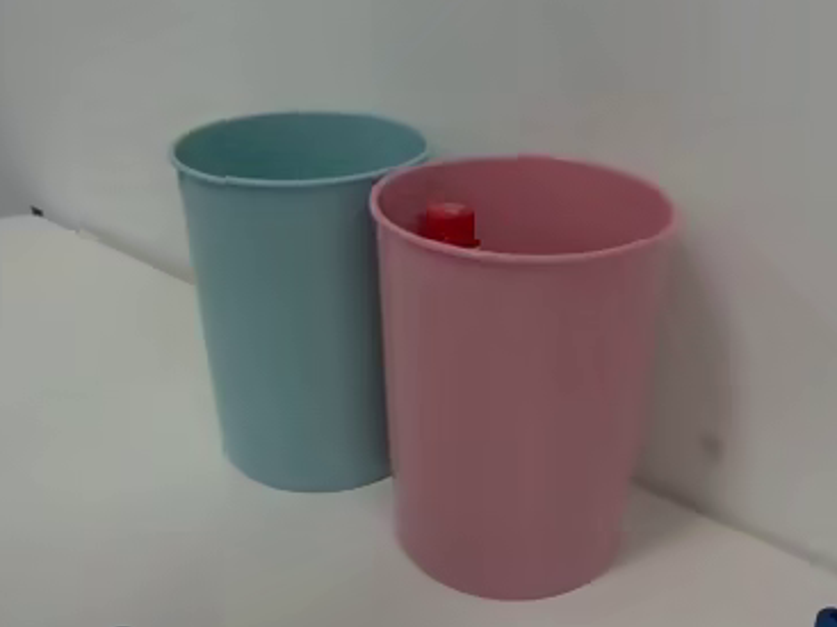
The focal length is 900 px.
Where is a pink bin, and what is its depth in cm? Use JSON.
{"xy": [516, 402], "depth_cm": 46.0}
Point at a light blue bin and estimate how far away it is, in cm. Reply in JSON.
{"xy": [281, 240], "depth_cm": 51.8}
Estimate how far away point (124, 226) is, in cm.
94.9
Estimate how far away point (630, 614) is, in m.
0.525
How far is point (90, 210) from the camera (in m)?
0.982
